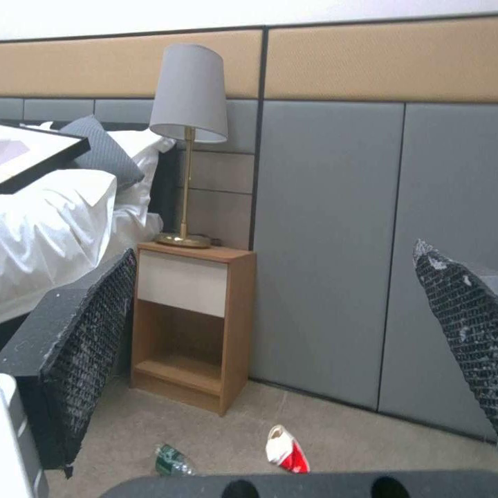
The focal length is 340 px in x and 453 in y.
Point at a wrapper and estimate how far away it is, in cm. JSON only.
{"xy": [286, 449], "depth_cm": 98.9}
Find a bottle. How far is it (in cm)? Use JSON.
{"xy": [171, 459], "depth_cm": 87.4}
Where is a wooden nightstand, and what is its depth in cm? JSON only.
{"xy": [194, 322], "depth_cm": 139.8}
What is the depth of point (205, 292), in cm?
110.1
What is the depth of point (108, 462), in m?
0.89
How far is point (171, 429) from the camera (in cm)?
104.5
